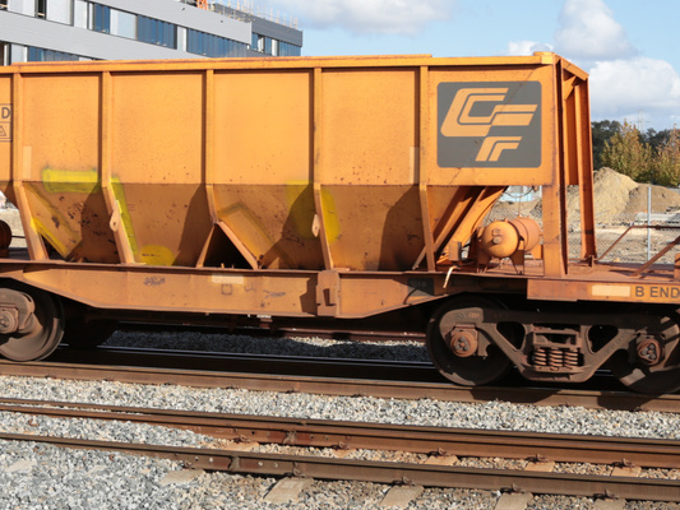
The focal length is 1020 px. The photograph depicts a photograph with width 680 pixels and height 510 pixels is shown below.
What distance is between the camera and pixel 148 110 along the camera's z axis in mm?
10948

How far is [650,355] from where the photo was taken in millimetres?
9832

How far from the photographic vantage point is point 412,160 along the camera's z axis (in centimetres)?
1015

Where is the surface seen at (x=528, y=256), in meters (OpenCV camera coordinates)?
(2.03, 0.01, 11.03)

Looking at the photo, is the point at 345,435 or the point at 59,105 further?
the point at 59,105

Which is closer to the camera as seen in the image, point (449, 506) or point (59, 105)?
point (449, 506)

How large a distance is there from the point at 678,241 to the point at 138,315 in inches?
252

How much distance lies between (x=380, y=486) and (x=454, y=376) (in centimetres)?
271

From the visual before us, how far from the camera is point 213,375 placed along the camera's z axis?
11.1 m

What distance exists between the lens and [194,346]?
13371 millimetres

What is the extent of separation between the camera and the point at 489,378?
10.4 meters

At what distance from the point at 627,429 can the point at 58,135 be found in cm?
672

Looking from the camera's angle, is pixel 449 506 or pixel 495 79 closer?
pixel 449 506

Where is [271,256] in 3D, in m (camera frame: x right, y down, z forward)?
(-0.74, 0.01, 11.00)

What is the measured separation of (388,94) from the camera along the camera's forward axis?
10.2 meters

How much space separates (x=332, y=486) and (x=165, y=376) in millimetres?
3817

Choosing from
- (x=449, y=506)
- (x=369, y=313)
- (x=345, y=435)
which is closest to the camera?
(x=449, y=506)

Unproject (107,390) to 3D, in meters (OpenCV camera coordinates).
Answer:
(-2.40, 1.39, 10.68)

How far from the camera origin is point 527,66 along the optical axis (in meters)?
9.89

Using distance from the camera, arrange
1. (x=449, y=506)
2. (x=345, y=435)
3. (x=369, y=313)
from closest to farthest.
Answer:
(x=449, y=506) → (x=345, y=435) → (x=369, y=313)

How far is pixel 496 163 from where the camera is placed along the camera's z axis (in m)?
10.0

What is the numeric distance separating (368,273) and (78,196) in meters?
3.39

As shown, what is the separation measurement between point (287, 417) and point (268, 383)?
1680mm
